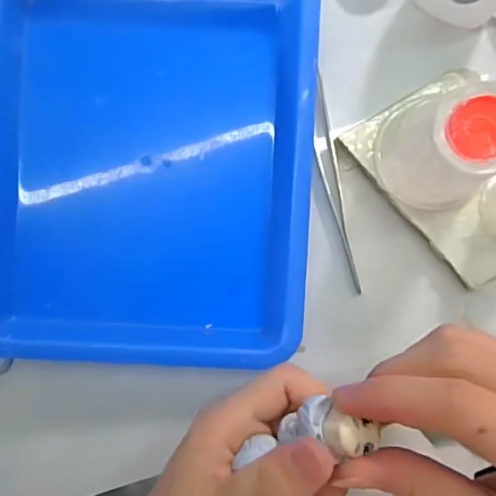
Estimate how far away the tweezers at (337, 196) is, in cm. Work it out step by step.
Edges: (317, 71), (359, 294)
Real span parallel to the image plane ≈ 12.6 cm
Span in pixels = sqrt((359 - 317)^2 + (294 - 71)^2) = 227 px
Focal length ≈ 500 px
Distance from the camera = focal length * real span / span in pixels = 500 * 12.6 / 227 = 27.8 cm
